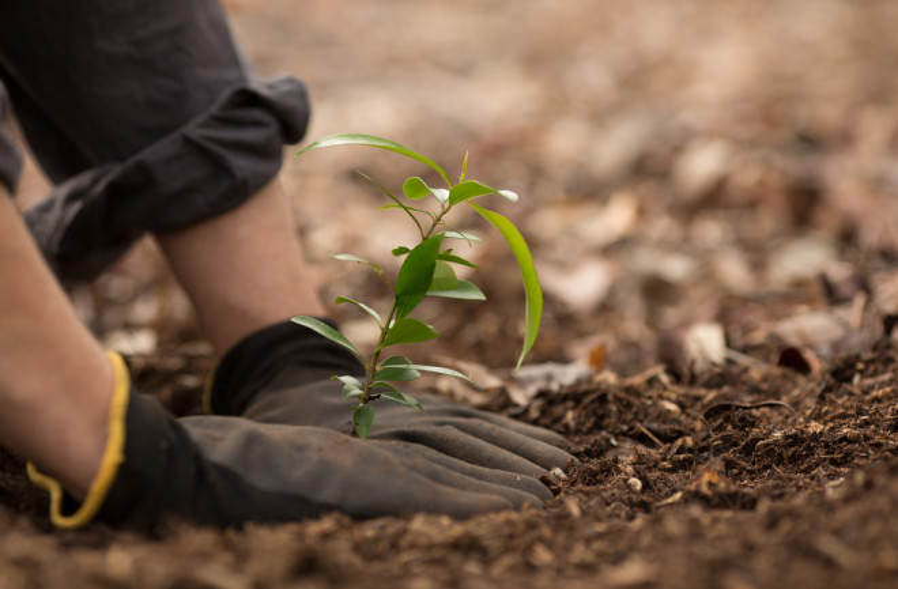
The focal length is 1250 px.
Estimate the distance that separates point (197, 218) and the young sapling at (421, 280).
7.2 inches
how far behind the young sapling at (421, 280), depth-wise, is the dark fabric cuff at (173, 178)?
4.7 inches
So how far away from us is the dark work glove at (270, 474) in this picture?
21.3 inches
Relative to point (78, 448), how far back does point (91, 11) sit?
6.3 inches
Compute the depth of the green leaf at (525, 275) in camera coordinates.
21.8 inches
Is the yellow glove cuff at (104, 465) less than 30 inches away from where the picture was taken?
yes
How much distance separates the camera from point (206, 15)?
28.2 inches
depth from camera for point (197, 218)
27.3 inches
